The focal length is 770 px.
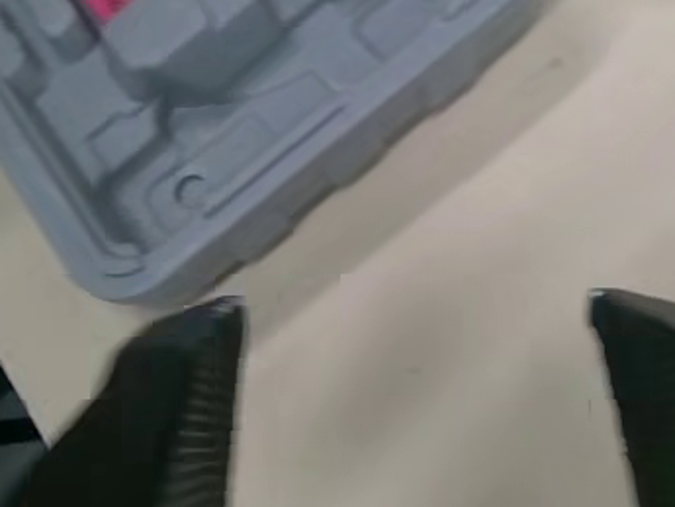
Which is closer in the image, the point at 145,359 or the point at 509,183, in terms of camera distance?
the point at 145,359

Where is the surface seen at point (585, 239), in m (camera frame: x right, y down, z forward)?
(0.048, -0.003, 0.147)

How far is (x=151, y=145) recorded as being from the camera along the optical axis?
0.555ft

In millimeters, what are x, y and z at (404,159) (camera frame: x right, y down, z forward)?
(14, -20, 161)

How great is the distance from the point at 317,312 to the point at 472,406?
0.036 metres

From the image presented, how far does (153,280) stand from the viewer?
151 mm

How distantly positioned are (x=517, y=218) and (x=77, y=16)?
0.111 metres

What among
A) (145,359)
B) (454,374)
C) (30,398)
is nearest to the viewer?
(145,359)

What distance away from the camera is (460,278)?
15.1 cm

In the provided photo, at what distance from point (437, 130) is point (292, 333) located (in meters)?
0.052

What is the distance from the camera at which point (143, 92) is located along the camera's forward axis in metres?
0.170

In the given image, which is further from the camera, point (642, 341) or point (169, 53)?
point (169, 53)

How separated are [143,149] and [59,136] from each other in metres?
0.023

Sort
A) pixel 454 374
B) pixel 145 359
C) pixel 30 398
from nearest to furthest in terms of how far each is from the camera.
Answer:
pixel 145 359, pixel 454 374, pixel 30 398

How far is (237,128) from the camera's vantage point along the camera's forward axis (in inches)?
6.62

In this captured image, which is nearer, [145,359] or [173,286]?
[145,359]

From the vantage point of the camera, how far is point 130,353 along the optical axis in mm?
85

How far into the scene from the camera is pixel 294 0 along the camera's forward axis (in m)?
0.171

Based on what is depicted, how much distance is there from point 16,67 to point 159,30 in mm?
38

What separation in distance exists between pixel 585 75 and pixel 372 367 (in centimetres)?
7.4

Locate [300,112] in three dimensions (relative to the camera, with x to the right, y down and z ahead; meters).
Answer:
(-0.008, -0.032, 0.172)

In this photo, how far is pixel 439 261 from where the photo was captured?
0.153 metres

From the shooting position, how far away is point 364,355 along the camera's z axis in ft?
0.497
